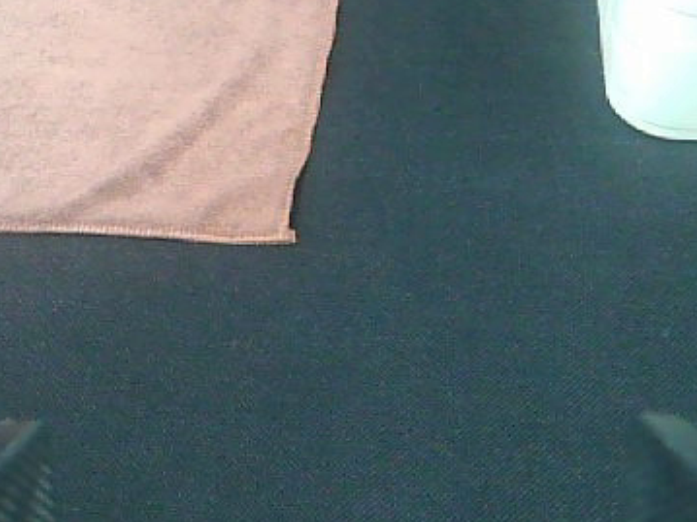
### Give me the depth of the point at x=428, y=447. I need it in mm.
Estimated at 376 mm.

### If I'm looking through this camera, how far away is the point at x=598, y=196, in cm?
It's roughly 44.8 cm from the lens.

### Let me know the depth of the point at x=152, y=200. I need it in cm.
Maybe 45.3 cm.

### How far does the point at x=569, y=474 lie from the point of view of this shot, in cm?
It's roughly 36.8 cm from the lens.

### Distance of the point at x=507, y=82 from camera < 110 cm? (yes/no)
Yes.

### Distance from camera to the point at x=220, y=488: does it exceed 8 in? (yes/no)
Yes.

